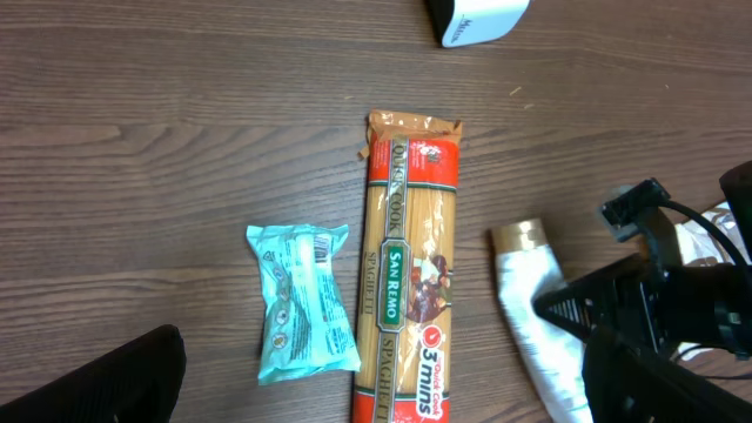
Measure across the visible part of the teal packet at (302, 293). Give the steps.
Physical size ≈ 12.3 cm
Opposite edges: (297, 225), (309, 375)
Size in pixels = √((309 − 297)² + (375 − 225)²) = 150 px
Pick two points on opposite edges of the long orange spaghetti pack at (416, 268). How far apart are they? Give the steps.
Physical size ≈ 8.0 cm
Opposite edges: (362, 266), (451, 270)
Size in pixels = √((451 − 362)² + (270 − 266)²) = 89 px
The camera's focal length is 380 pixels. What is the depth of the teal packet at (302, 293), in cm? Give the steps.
Depth = focal length × physical size ÷ size in pixels = 380 × 12.3 ÷ 150 = 31.2 cm
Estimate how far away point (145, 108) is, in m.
0.327
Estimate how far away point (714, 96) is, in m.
0.511
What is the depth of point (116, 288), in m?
0.304
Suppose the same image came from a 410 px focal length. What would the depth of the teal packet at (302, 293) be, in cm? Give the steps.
Depth = focal length × physical size ÷ size in pixels = 410 × 12.3 ÷ 150 = 33.6 cm
